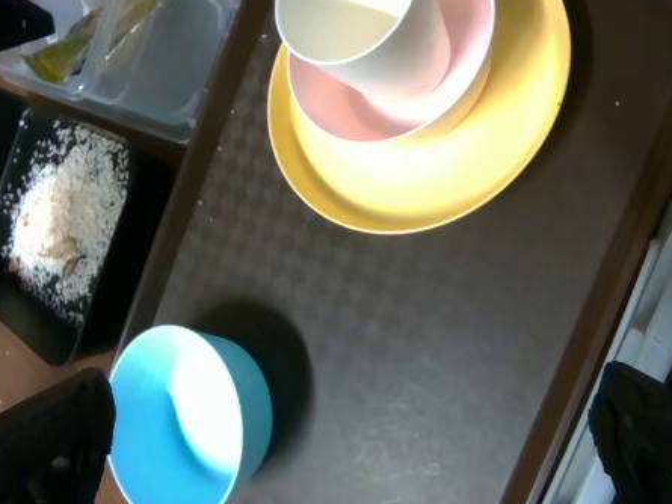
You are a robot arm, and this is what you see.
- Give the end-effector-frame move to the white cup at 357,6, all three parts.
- Right by 0.2 inches, up by 2.8 inches, forward by 8.2 inches.
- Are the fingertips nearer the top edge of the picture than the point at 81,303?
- No.
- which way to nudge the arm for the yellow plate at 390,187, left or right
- Right.
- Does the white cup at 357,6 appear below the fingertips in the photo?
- No.
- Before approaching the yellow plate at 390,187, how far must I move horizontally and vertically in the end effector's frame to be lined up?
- Right by 1.0 inches, down by 1.1 inches.
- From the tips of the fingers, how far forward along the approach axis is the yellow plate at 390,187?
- Around 8.2 inches.
